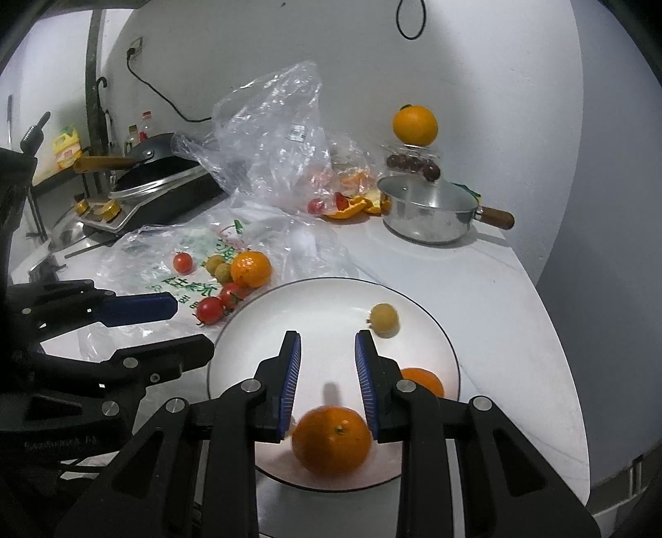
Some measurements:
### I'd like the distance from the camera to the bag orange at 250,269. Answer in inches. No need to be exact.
The camera is 10 in from the bag orange at 250,269.

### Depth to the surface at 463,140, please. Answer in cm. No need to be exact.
It's roughly 51 cm from the lens.

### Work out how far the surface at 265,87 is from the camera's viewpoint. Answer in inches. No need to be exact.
13 in from the camera.

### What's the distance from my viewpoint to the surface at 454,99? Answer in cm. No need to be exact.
Around 45 cm.

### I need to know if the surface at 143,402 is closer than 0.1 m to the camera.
no

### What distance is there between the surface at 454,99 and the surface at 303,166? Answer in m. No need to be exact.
Best guess: 0.43 m.

